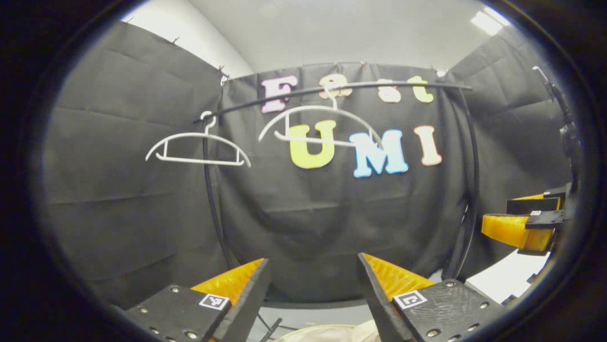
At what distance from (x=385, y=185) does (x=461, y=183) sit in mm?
532

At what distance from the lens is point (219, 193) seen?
42.69 inches

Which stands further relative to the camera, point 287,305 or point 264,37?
point 264,37

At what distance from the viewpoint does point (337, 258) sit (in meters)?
0.950

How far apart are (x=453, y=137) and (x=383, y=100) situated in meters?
0.538

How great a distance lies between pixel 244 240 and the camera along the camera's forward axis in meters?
1.034

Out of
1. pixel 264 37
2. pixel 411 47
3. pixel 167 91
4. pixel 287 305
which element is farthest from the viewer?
pixel 264 37

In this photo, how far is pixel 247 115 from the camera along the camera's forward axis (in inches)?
47.20

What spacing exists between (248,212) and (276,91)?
102.9 centimetres

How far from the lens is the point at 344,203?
98.3 centimetres

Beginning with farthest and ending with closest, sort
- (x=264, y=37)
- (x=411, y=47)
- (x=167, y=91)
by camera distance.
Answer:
(x=264, y=37) → (x=411, y=47) → (x=167, y=91)

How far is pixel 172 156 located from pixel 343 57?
3.191 meters

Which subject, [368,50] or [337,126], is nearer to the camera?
[337,126]

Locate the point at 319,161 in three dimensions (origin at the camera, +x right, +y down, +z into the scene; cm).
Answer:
(8.9, -6.3, 103.6)

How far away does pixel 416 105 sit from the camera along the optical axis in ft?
3.070

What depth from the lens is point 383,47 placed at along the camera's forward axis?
6.842 ft

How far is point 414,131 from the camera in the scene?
93.4 cm

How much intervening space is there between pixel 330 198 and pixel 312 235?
0.267 metres

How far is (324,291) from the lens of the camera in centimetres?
94.9

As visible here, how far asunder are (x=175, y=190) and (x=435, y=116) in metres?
1.642

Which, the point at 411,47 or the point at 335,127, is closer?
the point at 335,127

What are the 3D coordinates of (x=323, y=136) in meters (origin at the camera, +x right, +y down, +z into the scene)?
(0.121, -0.238, 1.074)

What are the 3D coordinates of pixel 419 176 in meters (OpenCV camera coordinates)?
(0.676, 0.034, 0.906)
